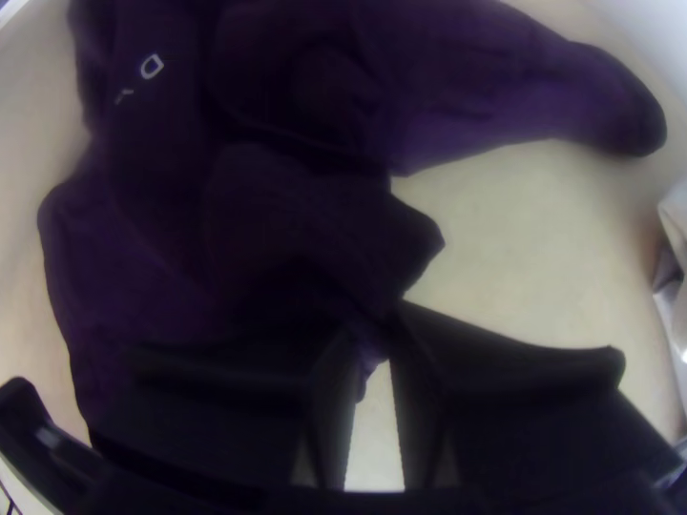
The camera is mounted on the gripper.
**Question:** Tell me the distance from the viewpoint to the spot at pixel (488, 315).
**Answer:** 13.8 centimetres

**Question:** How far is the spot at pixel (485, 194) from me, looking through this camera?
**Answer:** 14.9 centimetres

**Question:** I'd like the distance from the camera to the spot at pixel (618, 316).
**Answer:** 13.6 centimetres

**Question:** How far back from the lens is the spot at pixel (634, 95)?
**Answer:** 12.8 centimetres

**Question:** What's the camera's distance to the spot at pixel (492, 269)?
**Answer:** 14.2 centimetres

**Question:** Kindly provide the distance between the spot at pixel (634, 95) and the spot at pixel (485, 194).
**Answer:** 13.7 centimetres

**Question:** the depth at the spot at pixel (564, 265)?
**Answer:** 14.2 centimetres

